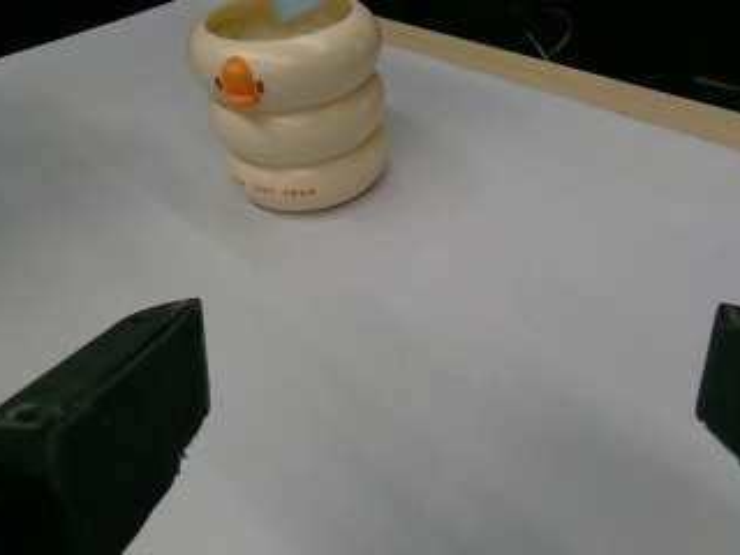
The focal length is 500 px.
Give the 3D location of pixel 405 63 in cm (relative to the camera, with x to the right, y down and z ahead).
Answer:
(3.2, -19.0, 44.4)

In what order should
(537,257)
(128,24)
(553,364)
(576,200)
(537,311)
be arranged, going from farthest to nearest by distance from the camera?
(128,24) > (576,200) > (537,257) > (537,311) > (553,364)

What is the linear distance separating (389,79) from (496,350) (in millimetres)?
286

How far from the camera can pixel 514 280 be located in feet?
0.831

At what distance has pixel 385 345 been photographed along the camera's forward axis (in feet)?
0.766

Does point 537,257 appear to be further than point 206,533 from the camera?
Yes

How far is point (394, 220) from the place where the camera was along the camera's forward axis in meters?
0.295

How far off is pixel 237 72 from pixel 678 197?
10.04 inches

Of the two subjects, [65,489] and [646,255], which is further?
[646,255]

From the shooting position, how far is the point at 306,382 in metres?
0.223

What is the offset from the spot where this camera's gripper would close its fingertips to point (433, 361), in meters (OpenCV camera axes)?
(0.013, 0.031, 0.112)

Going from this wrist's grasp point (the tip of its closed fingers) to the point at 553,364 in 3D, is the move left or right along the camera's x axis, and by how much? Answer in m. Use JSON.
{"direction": "right", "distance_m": 0.065}

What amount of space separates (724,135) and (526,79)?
17.1 cm

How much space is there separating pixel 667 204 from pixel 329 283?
201 mm

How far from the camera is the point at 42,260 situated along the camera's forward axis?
0.299m

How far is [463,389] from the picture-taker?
0.213m

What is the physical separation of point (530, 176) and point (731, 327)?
257mm

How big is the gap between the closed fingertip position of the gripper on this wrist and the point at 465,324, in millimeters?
130

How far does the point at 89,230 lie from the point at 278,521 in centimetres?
22.3

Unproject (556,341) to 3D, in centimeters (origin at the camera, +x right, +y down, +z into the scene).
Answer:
(8.5, 2.9, 22.5)

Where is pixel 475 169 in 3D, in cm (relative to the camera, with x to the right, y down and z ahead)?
(6.9, -7.0, 32.3)

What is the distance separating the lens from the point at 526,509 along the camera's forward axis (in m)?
0.176

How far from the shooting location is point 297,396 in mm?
219

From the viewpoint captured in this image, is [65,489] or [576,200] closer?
[65,489]

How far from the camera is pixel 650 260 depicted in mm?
254

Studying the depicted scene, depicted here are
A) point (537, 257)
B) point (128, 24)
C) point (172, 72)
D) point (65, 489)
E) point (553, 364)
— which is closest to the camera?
point (65, 489)

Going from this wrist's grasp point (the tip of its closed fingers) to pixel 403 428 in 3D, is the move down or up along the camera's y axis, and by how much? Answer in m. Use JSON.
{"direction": "down", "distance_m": 0.055}
